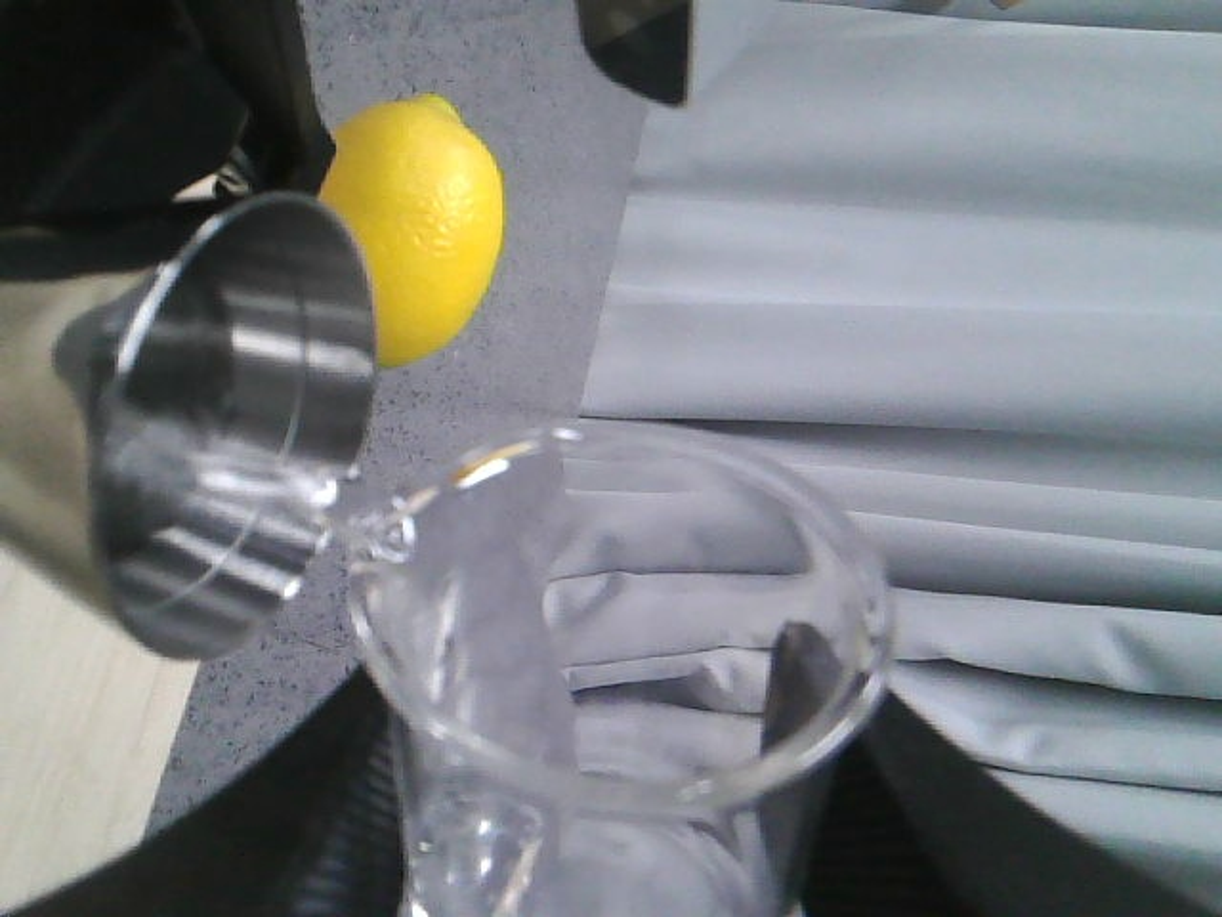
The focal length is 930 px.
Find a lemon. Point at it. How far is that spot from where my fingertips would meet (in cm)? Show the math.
Where the fingertips would meet: at (623, 691), depth ~ 11.7 cm
Lemon: at (413, 180), depth ~ 27.6 cm
Forward = object depth - fingertip depth = 27.6 - 11.7 = 15.9 cm
Right of the fingertips ~ -6.1 cm
Down from the fingertips ~ -10.7 cm
Straight-line distance = sqrt(forward**2 + right**2 + down**2) = sqrt(15.9**2 + (-6.1)**2 + (-10.7)**2) = 20.1 cm
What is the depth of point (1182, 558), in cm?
52.1
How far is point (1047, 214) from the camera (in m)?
0.680
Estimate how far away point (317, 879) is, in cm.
7.0
